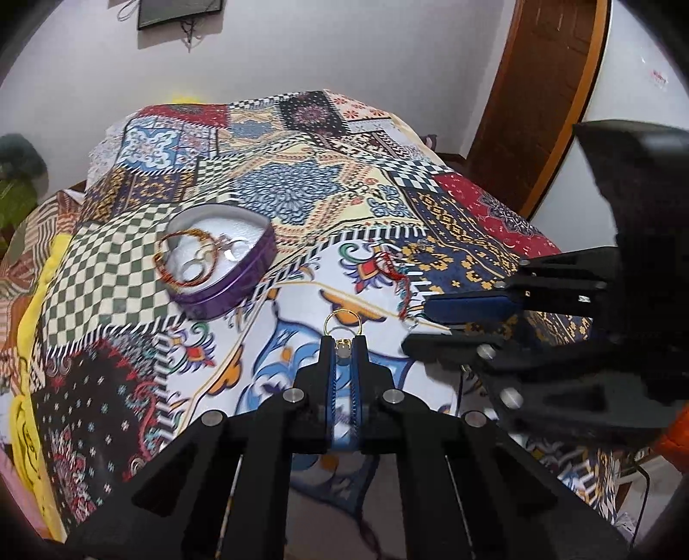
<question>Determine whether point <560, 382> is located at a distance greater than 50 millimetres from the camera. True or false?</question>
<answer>True</answer>
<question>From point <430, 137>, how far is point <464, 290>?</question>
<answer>Approx. 1625 millimetres</answer>
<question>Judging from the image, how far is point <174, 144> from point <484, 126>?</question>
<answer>Approx. 2125 millimetres</answer>
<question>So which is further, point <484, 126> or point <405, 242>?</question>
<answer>Point <484, 126></answer>
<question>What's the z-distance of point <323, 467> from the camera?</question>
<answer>Approx. 96 millimetres</answer>
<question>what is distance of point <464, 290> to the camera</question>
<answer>Approx. 177 millimetres</answer>
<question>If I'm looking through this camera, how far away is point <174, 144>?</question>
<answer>Approx. 377 millimetres</answer>
